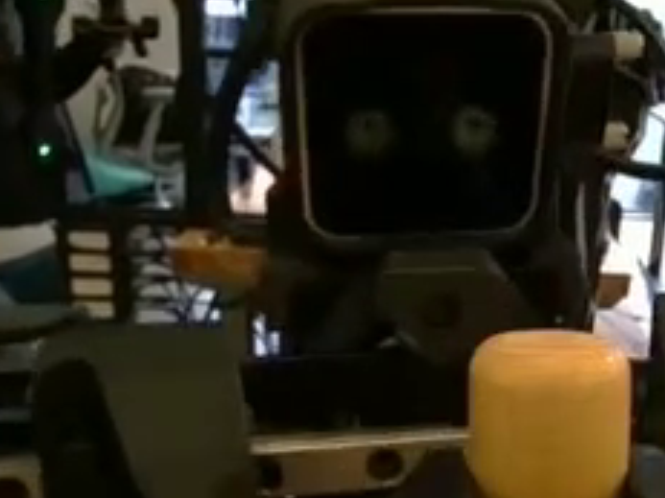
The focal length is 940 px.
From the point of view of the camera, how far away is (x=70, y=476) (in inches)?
5.36

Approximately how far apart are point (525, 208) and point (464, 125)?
0.02 m

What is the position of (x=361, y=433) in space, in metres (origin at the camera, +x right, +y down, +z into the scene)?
(0.005, 0.031, 0.157)

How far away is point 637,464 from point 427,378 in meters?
0.07

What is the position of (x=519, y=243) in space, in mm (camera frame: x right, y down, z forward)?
(35, -1, 172)

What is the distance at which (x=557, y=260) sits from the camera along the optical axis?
0.17m

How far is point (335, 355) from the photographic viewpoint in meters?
0.16

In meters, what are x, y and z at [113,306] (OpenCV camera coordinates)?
(-0.393, 0.109, 1.791)

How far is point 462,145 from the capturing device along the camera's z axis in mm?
167

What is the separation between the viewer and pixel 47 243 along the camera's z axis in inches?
71.45

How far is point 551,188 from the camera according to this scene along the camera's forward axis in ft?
0.56

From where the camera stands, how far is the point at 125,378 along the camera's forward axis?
134 mm

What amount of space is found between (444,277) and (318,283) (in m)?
0.02

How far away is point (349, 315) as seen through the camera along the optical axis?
16.7 centimetres

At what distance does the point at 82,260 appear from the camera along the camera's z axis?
1.78m

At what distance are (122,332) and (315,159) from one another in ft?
0.15
